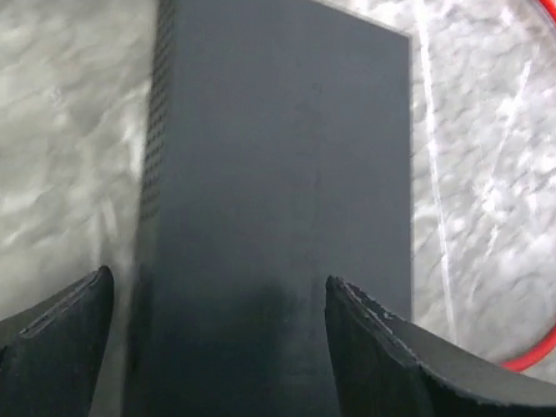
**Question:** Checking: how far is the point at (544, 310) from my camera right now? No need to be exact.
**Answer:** The point at (544, 310) sits about 266 mm away.

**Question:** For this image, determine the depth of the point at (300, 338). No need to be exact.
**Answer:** That's 157 mm.

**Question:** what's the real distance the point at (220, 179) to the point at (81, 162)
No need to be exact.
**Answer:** Best guess: 46 mm.

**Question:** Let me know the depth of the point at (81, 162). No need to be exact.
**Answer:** Roughly 153 mm.

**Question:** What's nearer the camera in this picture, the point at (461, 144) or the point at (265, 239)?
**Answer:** Should be the point at (265, 239).

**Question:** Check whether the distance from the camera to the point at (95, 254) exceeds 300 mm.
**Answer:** No

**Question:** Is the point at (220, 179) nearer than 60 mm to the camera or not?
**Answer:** No

